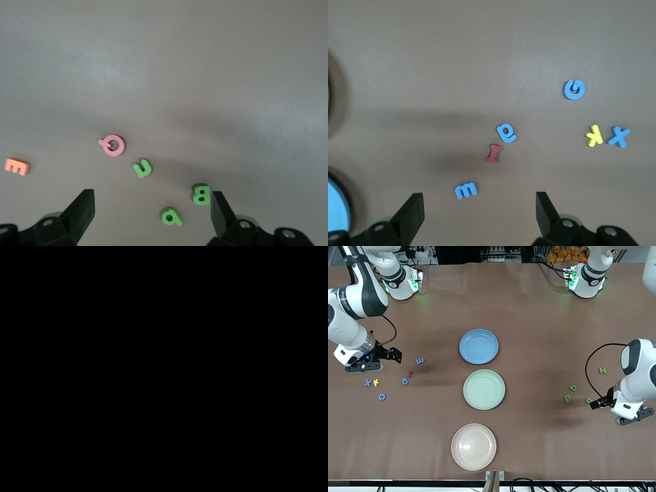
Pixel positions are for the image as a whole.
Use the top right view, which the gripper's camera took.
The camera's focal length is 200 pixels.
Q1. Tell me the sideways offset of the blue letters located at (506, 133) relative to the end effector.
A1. About 1.4 inches to the right.

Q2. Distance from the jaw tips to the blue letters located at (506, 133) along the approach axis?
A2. Looks like 6.9 inches.

